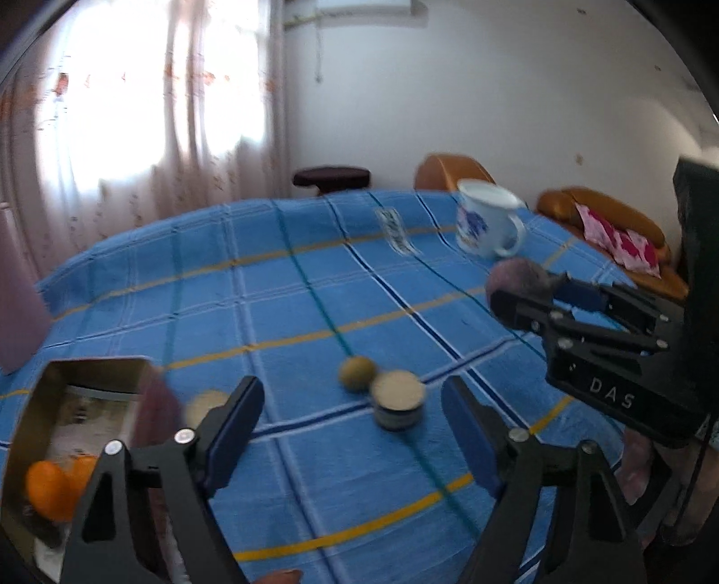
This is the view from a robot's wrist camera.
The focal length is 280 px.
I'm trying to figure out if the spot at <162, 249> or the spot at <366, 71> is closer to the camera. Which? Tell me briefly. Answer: Should be the spot at <162, 249>.
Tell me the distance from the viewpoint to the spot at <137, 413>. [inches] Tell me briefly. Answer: 4in.
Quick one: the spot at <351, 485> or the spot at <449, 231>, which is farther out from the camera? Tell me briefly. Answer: the spot at <449, 231>
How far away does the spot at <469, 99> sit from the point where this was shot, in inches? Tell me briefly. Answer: About 66in from the camera.
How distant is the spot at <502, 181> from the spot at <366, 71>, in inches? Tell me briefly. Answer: 61in
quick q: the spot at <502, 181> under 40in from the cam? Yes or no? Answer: No.
